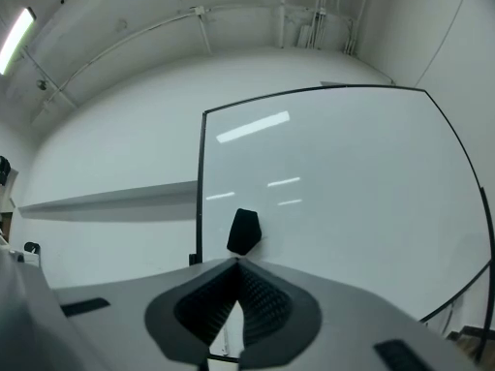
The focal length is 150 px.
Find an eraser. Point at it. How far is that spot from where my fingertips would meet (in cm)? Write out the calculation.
Where the fingertips would meet: at (230, 254), depth ≈ 10.7 cm
Eraser: at (244, 231), depth ≈ 36.5 cm
Ahead = object depth - fingertip depth = 36.5 - 10.7 = 25.8 cm
Right of the fingertips ≈ 2.0 cm
Down from the fingertips ≈ 6.4 cm
Straight-line distance = √(ahead² + right² + down²) = √(25.8² + 2.0² + 6.4²) = 26.7 cm
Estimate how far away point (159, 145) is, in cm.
79.3
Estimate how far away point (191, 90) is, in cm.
101.2
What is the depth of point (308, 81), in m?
0.950
